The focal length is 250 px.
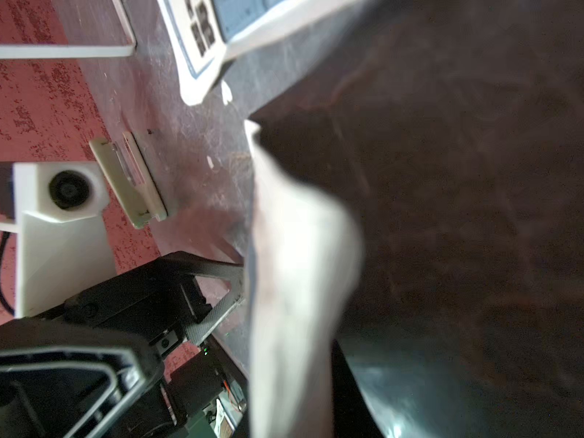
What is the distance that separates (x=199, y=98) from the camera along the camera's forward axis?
0.10m

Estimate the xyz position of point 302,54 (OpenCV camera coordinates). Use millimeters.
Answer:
(3, -41, 64)

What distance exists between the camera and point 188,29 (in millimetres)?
78

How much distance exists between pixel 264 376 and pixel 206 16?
100 mm

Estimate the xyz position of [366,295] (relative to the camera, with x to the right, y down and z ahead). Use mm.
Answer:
(25, 23, 80)

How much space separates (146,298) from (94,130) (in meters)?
0.52

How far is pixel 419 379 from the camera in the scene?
7.5 cm

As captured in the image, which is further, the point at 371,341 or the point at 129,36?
the point at 129,36

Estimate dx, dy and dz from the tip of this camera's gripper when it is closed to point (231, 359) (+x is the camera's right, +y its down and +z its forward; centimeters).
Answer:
(-8.3, 12.1, 23.0)

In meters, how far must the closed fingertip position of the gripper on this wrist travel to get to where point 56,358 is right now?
0.10

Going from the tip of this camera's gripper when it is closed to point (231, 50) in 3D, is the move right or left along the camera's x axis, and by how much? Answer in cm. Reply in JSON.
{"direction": "left", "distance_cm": 2.1}

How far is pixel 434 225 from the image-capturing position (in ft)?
0.18

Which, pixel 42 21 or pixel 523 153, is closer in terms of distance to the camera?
pixel 523 153

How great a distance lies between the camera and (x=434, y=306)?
0.06 meters

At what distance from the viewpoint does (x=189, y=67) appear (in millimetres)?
91

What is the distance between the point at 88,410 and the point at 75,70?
63.9cm

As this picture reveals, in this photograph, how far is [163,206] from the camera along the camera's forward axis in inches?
12.06

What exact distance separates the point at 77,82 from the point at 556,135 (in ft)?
2.33

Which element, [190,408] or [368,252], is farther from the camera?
[190,408]

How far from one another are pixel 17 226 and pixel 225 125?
12.5 cm

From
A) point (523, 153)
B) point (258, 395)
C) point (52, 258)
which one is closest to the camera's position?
point (523, 153)

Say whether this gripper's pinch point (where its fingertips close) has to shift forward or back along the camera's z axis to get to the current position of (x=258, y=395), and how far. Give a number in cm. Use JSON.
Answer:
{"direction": "back", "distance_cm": 2.4}

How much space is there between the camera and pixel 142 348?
0.310 ft

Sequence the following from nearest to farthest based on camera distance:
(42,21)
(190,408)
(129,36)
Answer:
1. (129,36)
2. (190,408)
3. (42,21)

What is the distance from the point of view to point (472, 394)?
0.06 meters

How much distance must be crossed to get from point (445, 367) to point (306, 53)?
0.285 ft

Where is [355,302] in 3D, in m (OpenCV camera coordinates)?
(0.022, 0.027, 0.085)
